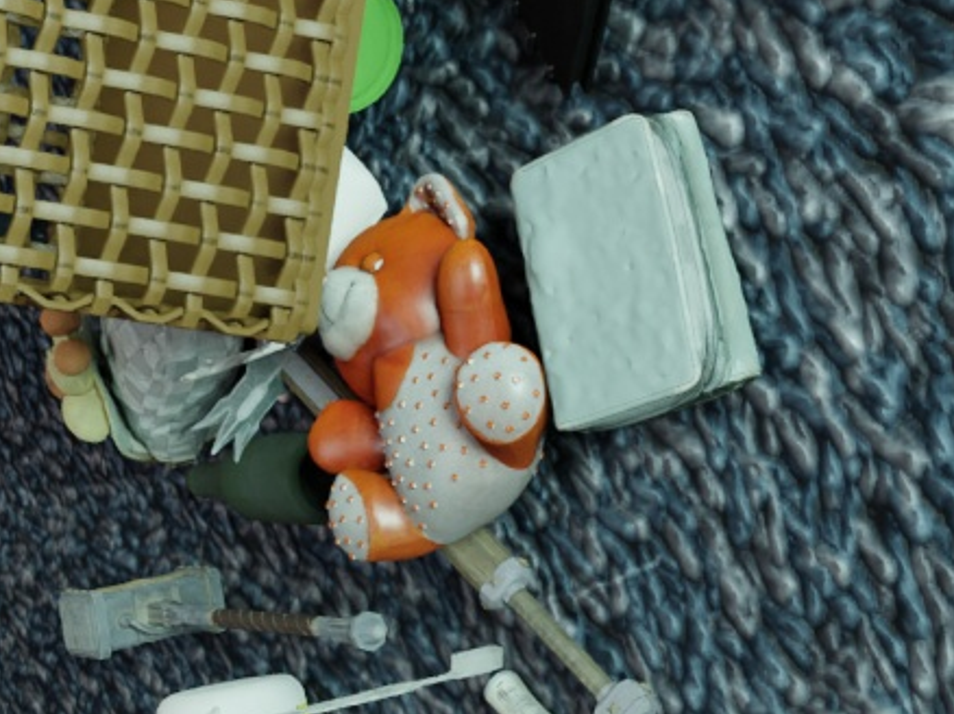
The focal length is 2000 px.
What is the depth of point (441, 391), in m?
0.96
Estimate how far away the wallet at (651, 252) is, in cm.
89.3
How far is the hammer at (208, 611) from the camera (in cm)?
120.4
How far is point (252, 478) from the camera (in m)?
1.18
